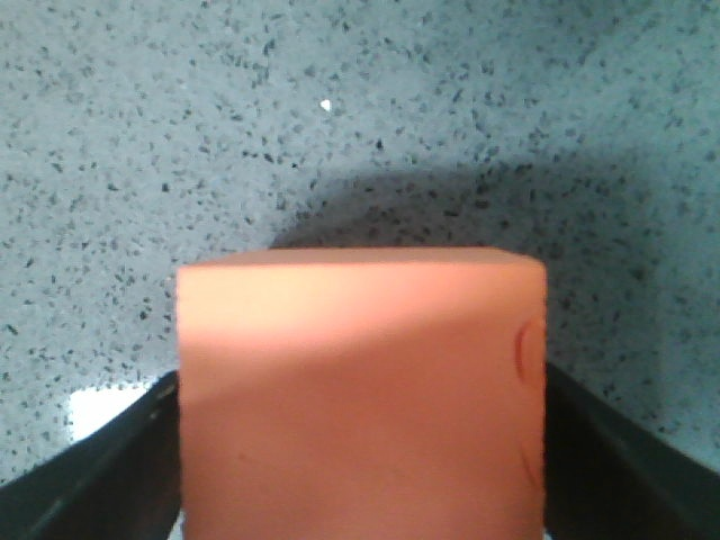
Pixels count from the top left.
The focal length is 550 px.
Distance of the point at x=369, y=47 relative to the point at x=579, y=416? Answer in cm. Round it. Return JSON.
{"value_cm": 11}

Which is at a greater distance from the camera, the point at x=579, y=416 or the point at x=566, y=287? Return JSON.
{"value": "point at x=566, y=287"}

Which has more distance from the camera: the point at x=718, y=390 or the point at x=449, y=360? Return JSON.
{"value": "point at x=718, y=390"}

